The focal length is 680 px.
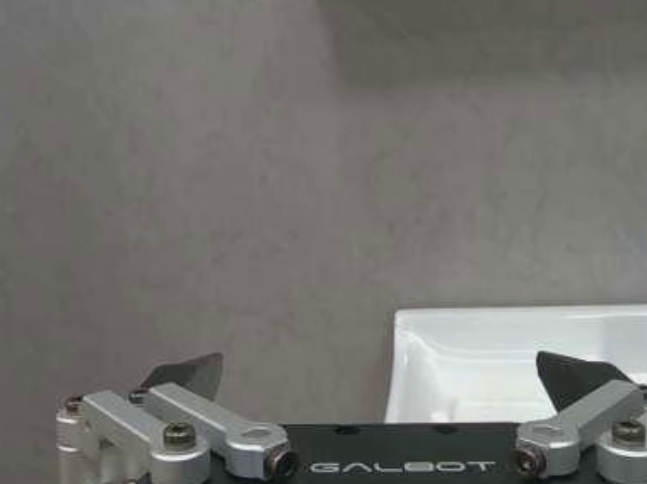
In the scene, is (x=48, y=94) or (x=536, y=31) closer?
(x=536, y=31)

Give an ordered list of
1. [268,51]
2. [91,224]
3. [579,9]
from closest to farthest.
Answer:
1. [579,9]
2. [268,51]
3. [91,224]

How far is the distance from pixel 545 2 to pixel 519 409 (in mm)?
402

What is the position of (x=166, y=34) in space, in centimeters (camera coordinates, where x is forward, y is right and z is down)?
(70.9, -16.7, -22.1)

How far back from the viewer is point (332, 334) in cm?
76.7

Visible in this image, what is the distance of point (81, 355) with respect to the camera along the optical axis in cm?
82.3

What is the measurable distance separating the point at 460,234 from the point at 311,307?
18.6cm

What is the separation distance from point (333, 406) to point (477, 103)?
38.1 cm

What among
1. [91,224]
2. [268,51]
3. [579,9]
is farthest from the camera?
[91,224]

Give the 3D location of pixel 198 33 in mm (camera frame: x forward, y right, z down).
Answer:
(704, -132, -221)

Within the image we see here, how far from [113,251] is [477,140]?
1.405 ft

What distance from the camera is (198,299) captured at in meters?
0.781

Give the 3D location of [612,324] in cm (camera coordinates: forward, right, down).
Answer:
(68.4, 29.8, 8.6)

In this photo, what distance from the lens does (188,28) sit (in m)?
0.704

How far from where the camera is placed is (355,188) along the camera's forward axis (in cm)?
71.9

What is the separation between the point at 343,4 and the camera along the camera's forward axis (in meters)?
0.674

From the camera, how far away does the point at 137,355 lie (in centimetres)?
81.2

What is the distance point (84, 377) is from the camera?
830 millimetres

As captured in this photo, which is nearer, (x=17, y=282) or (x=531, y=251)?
(x=531, y=251)

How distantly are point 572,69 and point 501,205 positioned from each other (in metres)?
0.155

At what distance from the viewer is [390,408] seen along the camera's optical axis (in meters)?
0.588

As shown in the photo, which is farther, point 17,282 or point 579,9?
point 17,282

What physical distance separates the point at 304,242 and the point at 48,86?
1.093 ft
